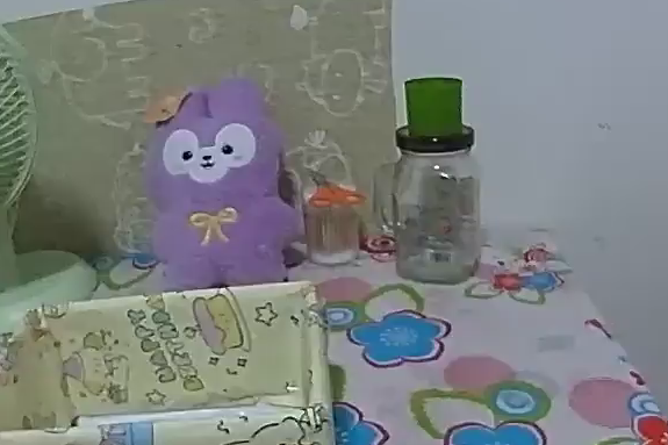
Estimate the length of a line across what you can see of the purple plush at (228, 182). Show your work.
Physical size ≈ 13.1 cm
Edges: (147, 192), (279, 176)
Apparent size = sqrt((279 - 147)^2 + (192 - 176)^2) = 133 px
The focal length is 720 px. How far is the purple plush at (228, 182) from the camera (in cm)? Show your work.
Depth = focal length * physical size / apparent size = 720 * 13.1 / 133 = 70.9 cm
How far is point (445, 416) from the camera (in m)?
0.486
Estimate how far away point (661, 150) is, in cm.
75.7
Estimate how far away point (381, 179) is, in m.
0.775
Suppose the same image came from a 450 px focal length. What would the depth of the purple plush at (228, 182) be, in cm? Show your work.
Depth = focal length * physical size / apparent size = 450 * 13.1 / 133 = 44.3 cm
